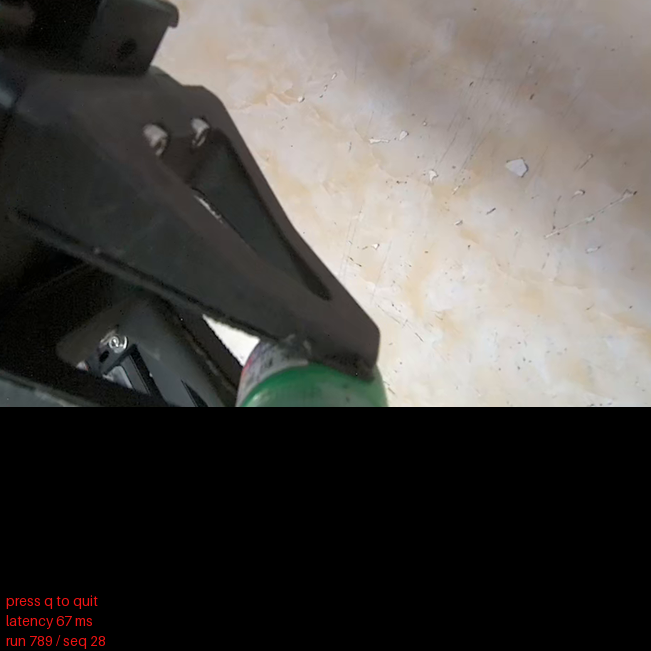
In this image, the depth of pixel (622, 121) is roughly 31.6 cm.
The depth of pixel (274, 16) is 41.4 cm.
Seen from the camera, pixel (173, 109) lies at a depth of 11.0 cm.
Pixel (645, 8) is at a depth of 32.6 cm.
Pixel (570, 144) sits 32.3 cm from the camera.
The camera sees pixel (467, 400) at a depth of 31.0 cm.
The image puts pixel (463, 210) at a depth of 33.5 cm.
